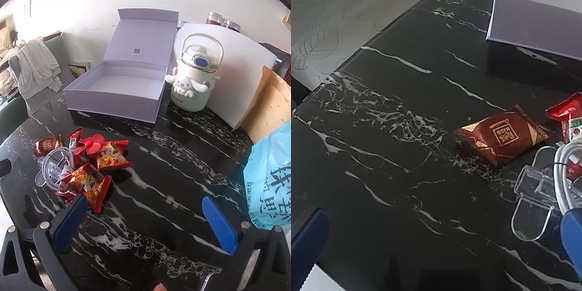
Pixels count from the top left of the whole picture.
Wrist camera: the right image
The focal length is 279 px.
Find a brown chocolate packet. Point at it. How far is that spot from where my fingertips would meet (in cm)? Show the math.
Where the fingertips would meet: at (445, 196), depth ~ 13.1 cm
Brown chocolate packet: at (501, 138), depth ~ 21.4 cm
Forward = object depth - fingertip depth = 21.4 - 13.1 = 8.3 cm
Right of the fingertips ~ 4.3 cm
Down from the fingertips ~ -2.3 cm
Straight-line distance = sqrt(forward**2 + right**2 + down**2) = sqrt(8.3**2 + 4.3**2 + (-2.3)**2) = 9.6 cm
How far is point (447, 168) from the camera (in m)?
0.213
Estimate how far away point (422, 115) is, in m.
0.241
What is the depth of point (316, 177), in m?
0.208
